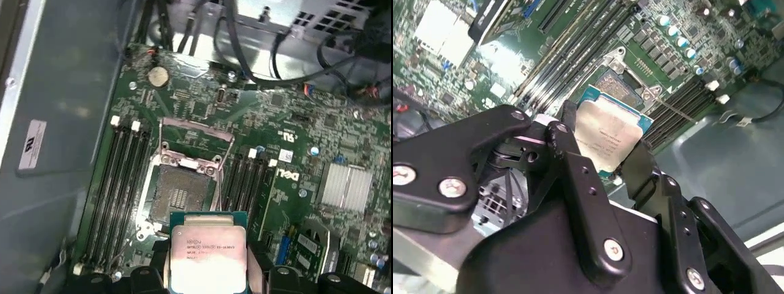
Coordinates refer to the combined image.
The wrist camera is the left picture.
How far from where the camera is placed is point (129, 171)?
0.882 ft

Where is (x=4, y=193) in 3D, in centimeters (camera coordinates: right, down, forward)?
(-10.7, 2.6, 14.7)

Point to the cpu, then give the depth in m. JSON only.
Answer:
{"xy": [208, 260], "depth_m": 0.145}

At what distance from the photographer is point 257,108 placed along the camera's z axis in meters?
0.274

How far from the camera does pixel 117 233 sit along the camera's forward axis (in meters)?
0.268

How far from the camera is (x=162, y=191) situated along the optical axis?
10.52 inches

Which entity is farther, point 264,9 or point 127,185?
point 127,185

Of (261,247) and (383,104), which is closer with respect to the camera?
(261,247)

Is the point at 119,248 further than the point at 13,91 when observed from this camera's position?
Yes

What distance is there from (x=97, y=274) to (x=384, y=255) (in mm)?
294

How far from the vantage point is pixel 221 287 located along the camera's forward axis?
0.145 m

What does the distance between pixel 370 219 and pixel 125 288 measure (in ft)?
0.884

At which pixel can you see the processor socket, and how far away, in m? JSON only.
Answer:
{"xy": [182, 193], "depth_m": 0.268}

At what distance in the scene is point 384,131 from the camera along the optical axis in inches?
10.75

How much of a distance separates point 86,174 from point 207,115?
13.3cm

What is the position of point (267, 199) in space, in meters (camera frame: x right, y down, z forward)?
(0.065, 0.047, 0.239)

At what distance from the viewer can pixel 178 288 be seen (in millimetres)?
145

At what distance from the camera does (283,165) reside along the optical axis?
0.893 ft

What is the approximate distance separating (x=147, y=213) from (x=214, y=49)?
18.6cm
